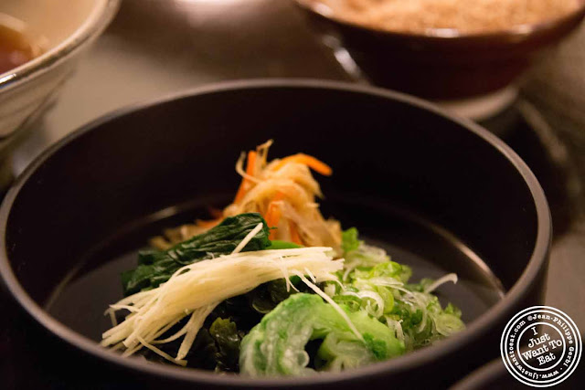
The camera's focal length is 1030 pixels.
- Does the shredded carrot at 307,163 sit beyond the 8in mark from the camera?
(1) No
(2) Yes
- 2
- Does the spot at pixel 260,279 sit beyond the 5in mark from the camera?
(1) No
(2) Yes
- 2
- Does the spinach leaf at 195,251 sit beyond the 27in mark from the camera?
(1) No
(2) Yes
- 1
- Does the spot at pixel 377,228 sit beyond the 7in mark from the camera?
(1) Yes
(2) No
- 1
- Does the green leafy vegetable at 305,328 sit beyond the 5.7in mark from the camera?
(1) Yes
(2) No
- 1
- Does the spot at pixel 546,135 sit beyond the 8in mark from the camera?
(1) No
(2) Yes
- 2
